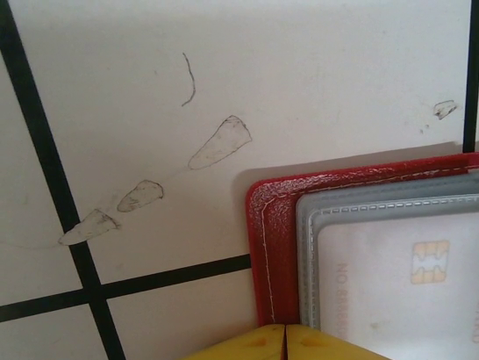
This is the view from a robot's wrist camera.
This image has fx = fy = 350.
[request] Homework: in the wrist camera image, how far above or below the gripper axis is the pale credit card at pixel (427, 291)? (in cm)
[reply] Up: 1.7cm
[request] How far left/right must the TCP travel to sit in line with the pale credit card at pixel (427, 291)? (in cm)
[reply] Right: 3.5cm
